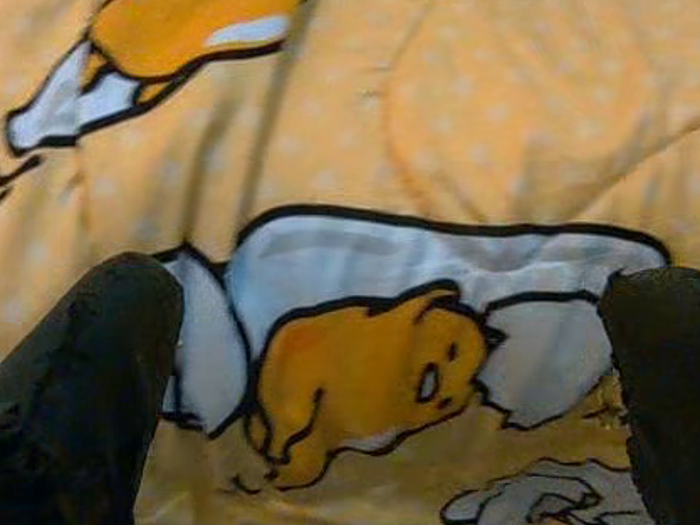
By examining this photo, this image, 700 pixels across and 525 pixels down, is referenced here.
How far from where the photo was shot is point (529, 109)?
362 mm

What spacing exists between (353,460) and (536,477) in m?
0.151

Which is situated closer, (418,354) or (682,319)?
(682,319)

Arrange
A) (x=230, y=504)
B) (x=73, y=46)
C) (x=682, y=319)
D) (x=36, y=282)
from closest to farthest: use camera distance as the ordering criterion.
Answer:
(x=682, y=319), (x=36, y=282), (x=73, y=46), (x=230, y=504)

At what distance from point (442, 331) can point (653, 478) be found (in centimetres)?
27.4

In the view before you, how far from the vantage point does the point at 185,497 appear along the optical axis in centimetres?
40.7

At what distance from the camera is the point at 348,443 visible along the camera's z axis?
1.275 ft

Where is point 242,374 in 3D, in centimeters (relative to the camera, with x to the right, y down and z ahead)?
(-5.5, 5.7, 34.6)

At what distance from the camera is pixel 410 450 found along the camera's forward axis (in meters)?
0.410

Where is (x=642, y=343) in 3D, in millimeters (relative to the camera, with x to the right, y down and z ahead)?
(40, 11, 92)

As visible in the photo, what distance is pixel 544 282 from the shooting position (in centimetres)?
35.1

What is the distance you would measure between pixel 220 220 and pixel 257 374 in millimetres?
83

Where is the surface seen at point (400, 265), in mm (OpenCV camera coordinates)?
(25, 2, 346)

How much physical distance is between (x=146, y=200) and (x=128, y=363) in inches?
9.56

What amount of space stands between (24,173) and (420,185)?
19.2 cm

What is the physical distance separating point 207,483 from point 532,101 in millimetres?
291

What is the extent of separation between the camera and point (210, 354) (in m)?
0.340

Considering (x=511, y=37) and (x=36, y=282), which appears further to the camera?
(x=511, y=37)

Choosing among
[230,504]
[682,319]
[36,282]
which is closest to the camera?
[682,319]

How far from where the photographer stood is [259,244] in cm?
33.1

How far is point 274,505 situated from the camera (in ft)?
1.402

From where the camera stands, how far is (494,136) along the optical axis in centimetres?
35.5
